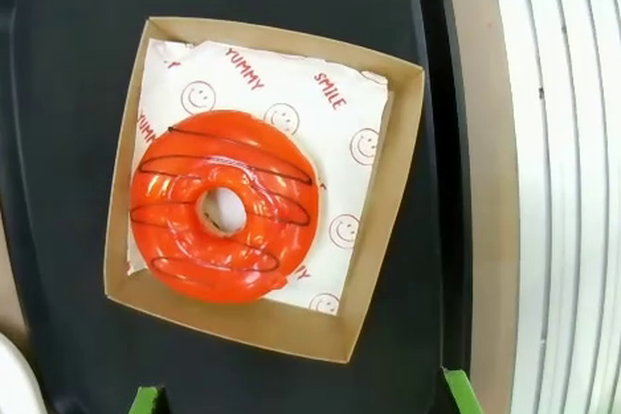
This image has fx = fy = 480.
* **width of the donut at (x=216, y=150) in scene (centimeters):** 9.1
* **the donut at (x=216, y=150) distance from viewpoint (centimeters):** 21.1
